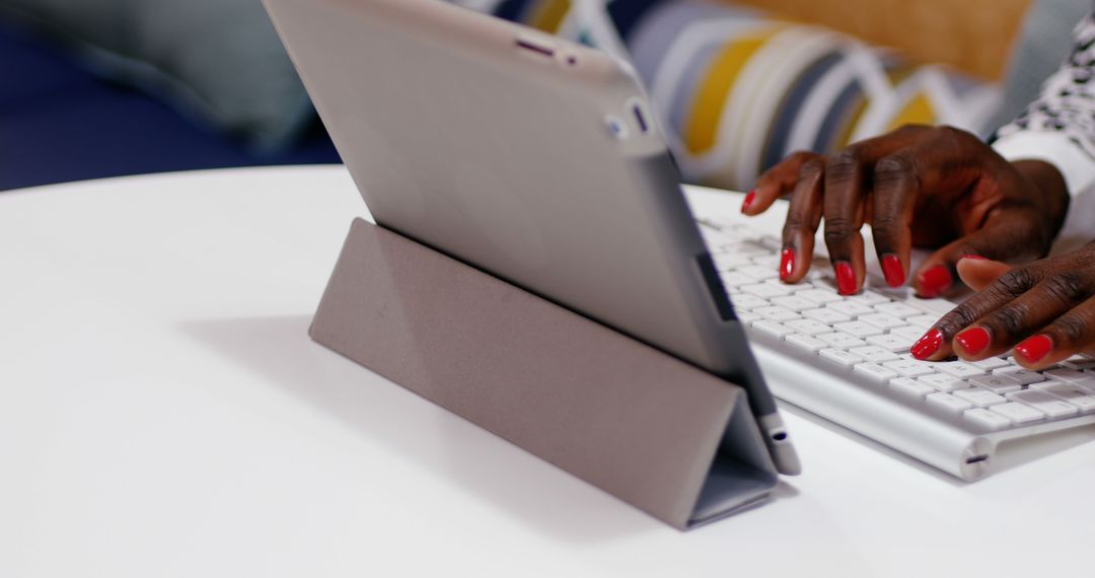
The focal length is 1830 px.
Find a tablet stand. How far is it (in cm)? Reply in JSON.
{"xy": [544, 380], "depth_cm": 72.1}
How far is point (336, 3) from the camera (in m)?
0.708
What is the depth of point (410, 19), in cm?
67.7
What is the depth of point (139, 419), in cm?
74.5
